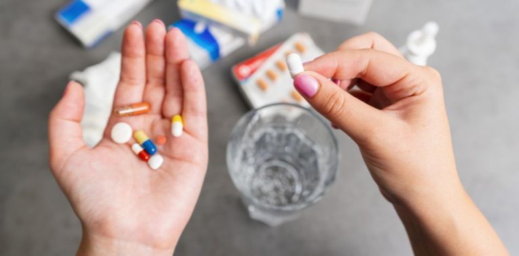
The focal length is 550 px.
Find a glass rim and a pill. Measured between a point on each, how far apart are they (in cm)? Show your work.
Glass rim: at (285, 207), depth ≈ 33.1 cm
Pill: at (133, 109), depth ≈ 35.6 cm
Offset across the image ≈ 11.5 cm
Depth offset = 35.6 − 33.1 = 2.5 cm
Distance = √(offset across the image² + depth offset²) = √(11.5² + 2.5²) = 11.8 cm
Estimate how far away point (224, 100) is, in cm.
41.4
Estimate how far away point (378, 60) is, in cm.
30.6
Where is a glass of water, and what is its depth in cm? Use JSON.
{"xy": [281, 161], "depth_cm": 39.8}
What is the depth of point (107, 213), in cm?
32.3
